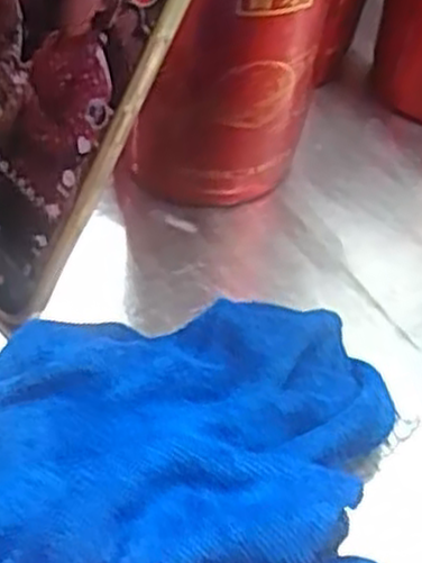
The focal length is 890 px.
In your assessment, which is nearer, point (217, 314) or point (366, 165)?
point (217, 314)

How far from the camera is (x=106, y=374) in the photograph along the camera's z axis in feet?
0.875

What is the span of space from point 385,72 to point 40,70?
0.612 ft

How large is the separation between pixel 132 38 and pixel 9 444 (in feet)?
0.417

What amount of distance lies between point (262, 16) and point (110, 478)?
0.506 feet

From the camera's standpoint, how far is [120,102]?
27.0 cm

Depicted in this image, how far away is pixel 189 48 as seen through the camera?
0.303 meters

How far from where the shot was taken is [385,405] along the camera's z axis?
0.291 m

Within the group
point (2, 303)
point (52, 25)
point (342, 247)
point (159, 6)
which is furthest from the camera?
point (342, 247)

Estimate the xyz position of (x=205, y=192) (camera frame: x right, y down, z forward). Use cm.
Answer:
(-0.2, -3.6, 35.8)

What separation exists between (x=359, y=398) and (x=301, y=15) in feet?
0.420

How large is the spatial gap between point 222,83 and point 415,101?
127mm

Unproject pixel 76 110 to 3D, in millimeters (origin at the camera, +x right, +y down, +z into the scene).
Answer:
(-44, -55, 283)

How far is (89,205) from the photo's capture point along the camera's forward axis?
0.954 ft

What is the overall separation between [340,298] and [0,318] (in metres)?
0.128

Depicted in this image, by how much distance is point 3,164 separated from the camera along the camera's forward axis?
12.15 inches

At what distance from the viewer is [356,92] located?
42.6 cm

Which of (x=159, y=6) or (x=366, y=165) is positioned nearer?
(x=159, y=6)

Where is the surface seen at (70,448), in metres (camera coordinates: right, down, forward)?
(-0.040, 0.047, 0.256)

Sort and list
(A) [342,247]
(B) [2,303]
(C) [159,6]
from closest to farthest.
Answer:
(C) [159,6], (B) [2,303], (A) [342,247]

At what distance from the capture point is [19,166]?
0.304 meters

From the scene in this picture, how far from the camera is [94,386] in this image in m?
0.265
